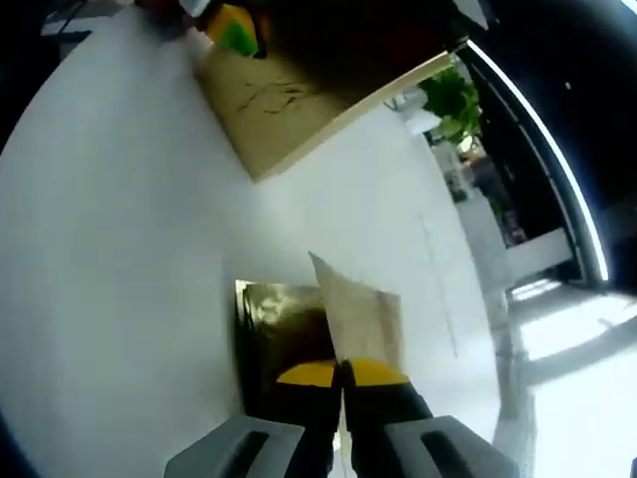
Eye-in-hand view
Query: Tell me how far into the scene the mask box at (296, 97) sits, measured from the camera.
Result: 13.3 cm
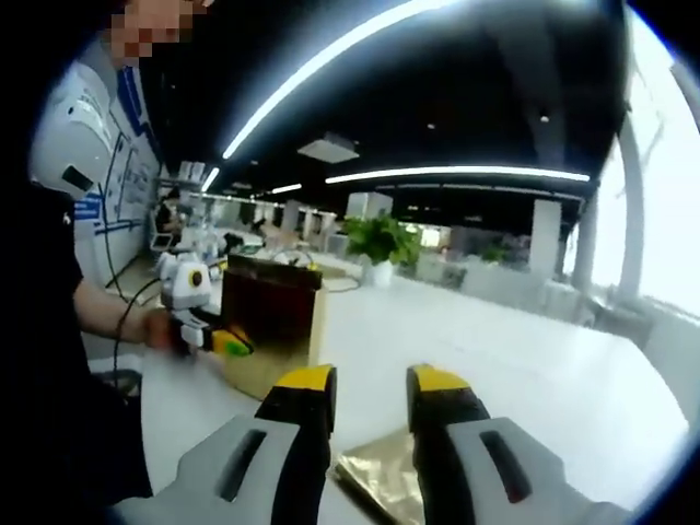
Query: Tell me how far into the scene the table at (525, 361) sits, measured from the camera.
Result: 40.2 cm
